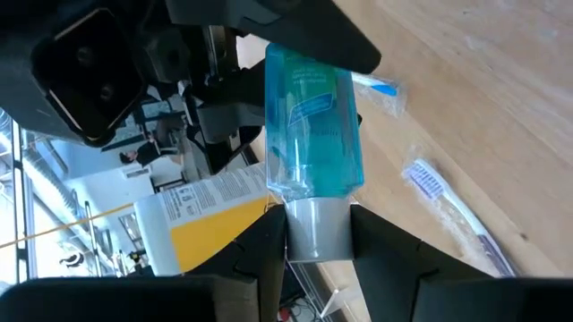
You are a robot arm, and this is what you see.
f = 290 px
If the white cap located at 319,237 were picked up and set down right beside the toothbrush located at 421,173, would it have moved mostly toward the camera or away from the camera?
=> away from the camera
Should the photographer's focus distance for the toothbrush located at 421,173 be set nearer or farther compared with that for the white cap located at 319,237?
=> farther
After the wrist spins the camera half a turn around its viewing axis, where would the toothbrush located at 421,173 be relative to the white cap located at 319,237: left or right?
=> left
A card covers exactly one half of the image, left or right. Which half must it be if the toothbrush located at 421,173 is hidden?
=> right
